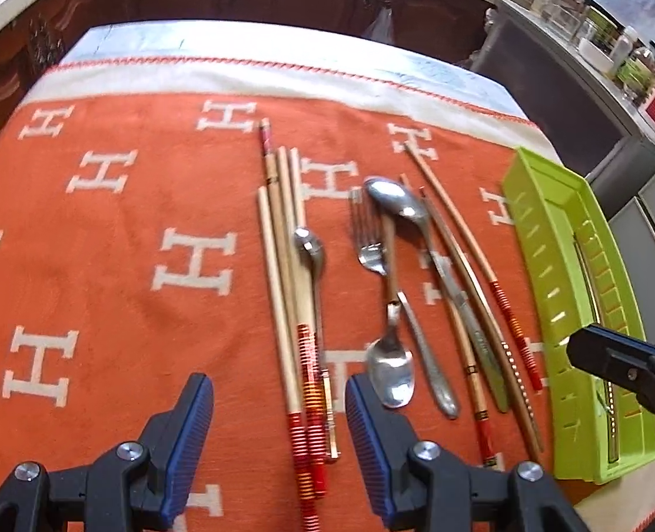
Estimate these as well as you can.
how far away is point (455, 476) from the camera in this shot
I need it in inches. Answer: 2.7 in.
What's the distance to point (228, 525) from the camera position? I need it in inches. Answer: 5.5 in.
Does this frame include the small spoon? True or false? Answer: True.
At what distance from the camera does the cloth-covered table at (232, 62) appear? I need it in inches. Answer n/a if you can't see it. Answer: 13.4 in.
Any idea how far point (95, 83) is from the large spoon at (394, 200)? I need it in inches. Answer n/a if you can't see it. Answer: 12.3 in.
